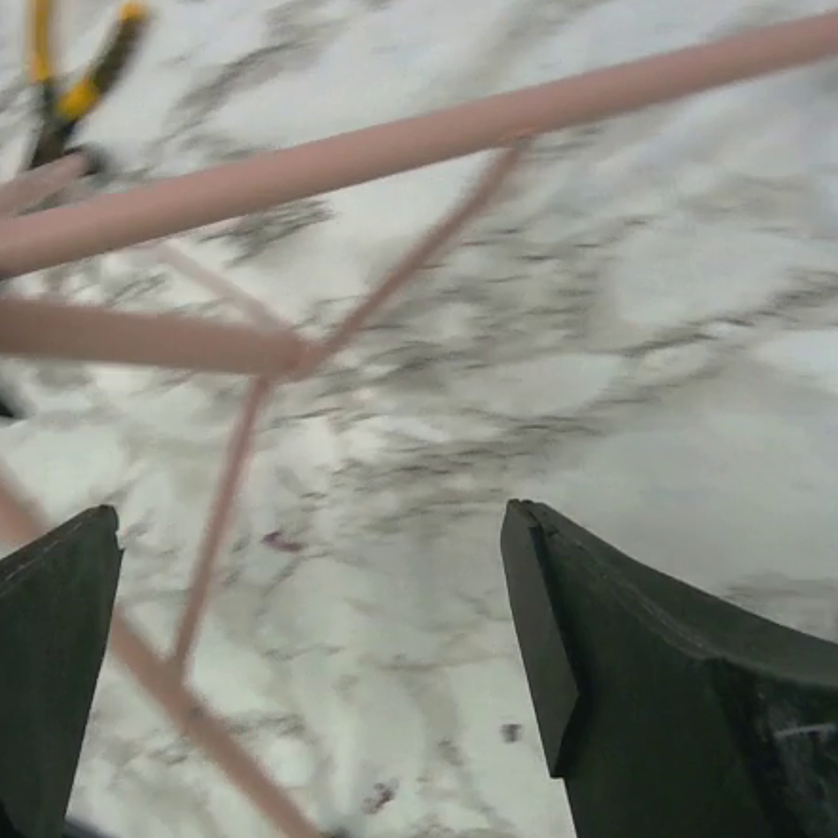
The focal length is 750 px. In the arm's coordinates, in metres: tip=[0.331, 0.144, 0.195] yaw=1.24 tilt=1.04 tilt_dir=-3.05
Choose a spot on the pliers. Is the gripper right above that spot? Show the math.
Pliers: at (63, 109)
Spot straight below the gripper: (591, 484)
Error right in the picture ≈ -0.327 m
Error up in the picture ≈ 0.240 m
Picture right, in the arm's axes = (cos(yaw), sin(yaw)) = (cos(1.24), sin(1.24)) = (0.325, 0.946)
Picture up, in the arm's axes = (-sin(yaw), cos(yaw)) = (-0.946, 0.325)
Move = error right × picture right + error up × picture up = -0.327 × (0.325, 0.946) + 0.240 × (-0.946, 0.325) = (-0.333, -0.231) m
Goal = tip + move = (0.331, 0.144) + (-0.333, -0.231) = (-0.002, -0.087) m
Distance to move = √((-0.333)² + (-0.231)²) = 0.405 m
Lined up (within 0.02 m)? 0.405 ≥ 0.02, so no
